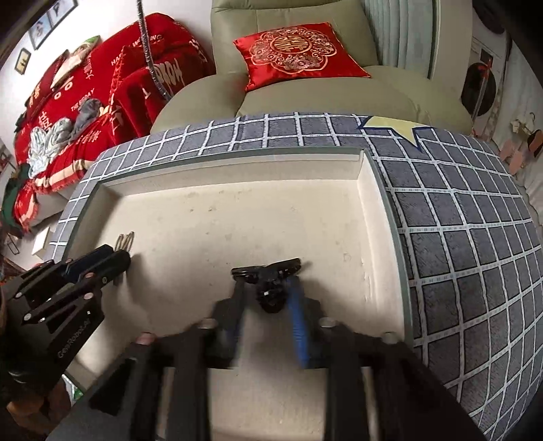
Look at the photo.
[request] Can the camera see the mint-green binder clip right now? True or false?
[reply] False.
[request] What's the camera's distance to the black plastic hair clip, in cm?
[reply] 12.4 cm.
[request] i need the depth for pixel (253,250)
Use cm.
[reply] 14.9 cm.
